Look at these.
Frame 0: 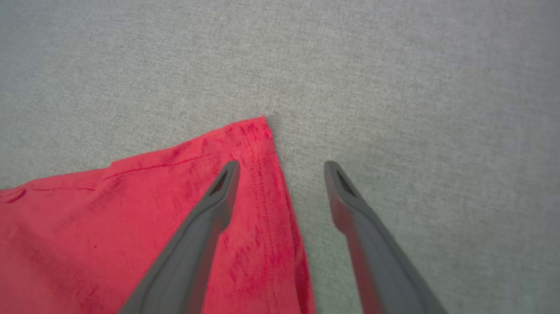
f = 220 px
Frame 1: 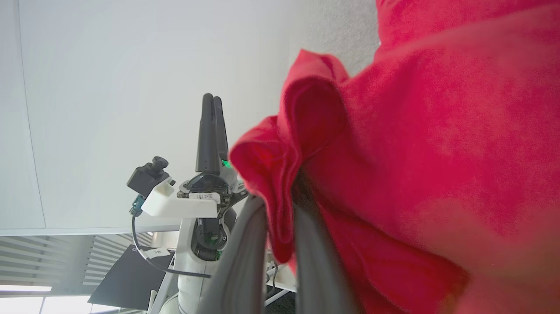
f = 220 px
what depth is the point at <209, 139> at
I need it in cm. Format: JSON {"answer_cm": 22.8}
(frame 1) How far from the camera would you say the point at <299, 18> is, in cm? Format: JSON {"answer_cm": 39.5}
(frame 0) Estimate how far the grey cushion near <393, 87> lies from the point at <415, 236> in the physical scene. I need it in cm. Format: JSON {"answer_cm": 9.3}
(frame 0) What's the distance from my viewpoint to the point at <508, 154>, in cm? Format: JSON {"answer_cm": 12.2}
